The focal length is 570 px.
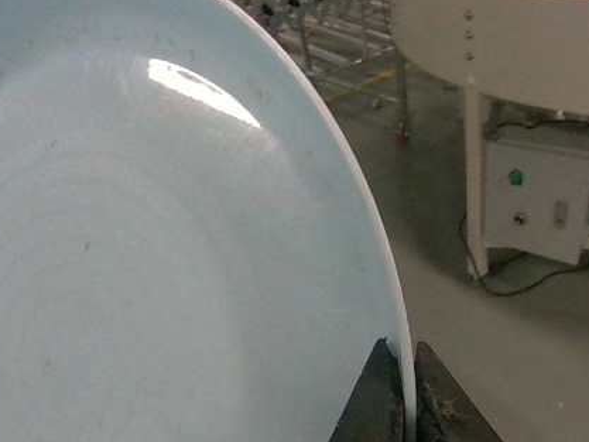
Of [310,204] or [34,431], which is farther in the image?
[34,431]

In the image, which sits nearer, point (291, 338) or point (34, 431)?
point (291, 338)

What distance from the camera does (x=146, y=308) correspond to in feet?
0.43

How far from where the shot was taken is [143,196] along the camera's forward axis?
0.435 ft

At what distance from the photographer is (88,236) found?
0.14 m

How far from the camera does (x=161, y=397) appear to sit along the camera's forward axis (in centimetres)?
12.8

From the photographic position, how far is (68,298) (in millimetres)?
140

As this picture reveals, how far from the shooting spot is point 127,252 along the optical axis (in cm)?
13.3

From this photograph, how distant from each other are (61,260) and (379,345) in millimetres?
87

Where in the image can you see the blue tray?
[129,290]

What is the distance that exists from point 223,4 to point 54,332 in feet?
0.29

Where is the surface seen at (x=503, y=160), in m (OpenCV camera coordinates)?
(0.506, -0.148, 1.340)

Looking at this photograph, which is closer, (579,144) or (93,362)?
(93,362)

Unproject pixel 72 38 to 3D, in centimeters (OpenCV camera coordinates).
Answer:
(-5.2, -4.3, 14.0)

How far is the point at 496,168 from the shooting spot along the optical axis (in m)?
1.36

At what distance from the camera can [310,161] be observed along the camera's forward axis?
103 mm

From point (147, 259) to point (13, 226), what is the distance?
0.04m

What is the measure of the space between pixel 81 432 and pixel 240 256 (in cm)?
5.8
